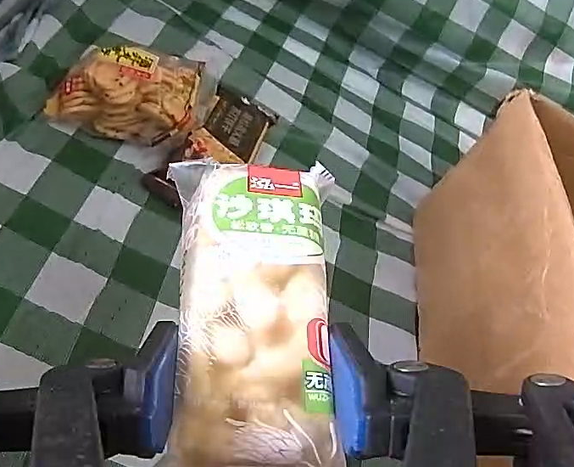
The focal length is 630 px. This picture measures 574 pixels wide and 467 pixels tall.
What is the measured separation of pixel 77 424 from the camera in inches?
3.23

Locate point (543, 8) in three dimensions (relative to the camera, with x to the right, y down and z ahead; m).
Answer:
(0.261, -0.221, 0.570)

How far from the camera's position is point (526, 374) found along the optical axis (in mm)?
272

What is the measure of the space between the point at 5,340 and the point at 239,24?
0.38m

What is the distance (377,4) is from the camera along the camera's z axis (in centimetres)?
56.0

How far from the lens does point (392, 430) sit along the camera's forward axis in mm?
104

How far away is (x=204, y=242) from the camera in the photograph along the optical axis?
162 mm

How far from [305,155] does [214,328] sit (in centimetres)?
31.5

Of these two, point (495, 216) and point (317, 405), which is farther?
point (495, 216)

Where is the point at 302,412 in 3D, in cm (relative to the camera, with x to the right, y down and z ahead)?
(0.4, 4.1, 14.1)

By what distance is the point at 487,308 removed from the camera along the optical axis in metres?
0.32

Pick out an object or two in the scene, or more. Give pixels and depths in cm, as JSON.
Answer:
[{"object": "green label", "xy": [253, 289], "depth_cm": 15.6}, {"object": "cracker bag", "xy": [126, 90], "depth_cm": 34.2}, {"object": "open cardboard box", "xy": [508, 264], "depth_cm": 32.2}]

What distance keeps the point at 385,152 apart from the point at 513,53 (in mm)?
204

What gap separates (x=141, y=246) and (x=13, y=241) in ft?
0.23

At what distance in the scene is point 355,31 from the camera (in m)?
0.59

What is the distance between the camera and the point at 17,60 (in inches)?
14.34

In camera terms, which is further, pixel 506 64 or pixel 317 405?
pixel 506 64

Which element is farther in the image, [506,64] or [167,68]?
[506,64]
